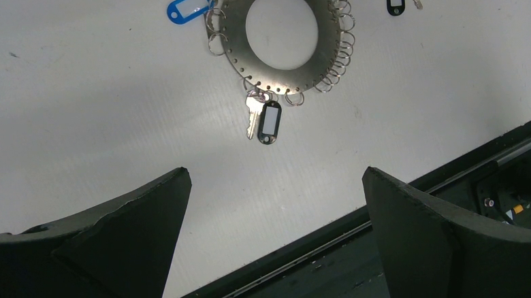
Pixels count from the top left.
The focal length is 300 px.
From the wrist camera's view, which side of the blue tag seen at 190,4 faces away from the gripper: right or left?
left
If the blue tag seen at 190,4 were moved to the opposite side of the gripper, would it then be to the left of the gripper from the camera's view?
no
